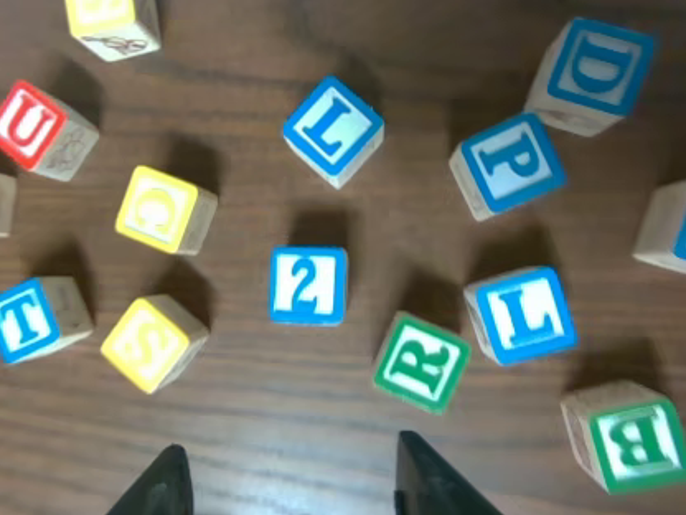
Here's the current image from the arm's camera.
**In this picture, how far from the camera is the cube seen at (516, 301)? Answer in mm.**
approximately 199 mm

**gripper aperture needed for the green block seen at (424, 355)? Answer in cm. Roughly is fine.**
approximately 3 cm

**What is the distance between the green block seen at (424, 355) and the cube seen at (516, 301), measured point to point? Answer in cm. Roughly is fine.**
approximately 4 cm

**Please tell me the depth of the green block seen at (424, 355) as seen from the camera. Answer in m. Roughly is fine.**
approximately 0.21 m

